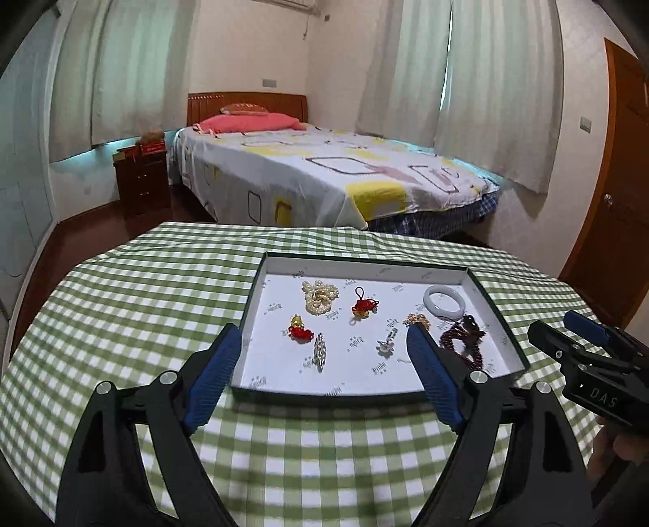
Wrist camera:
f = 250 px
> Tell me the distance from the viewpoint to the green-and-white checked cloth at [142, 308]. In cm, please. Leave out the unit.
26.6
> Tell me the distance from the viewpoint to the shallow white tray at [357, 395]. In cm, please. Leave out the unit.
18.1
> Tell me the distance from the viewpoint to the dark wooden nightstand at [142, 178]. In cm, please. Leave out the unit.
147.3
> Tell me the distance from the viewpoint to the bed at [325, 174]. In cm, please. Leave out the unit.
61.5
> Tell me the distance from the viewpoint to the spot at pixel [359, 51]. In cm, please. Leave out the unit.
173.7
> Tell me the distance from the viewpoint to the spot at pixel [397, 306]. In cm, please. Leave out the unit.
32.8
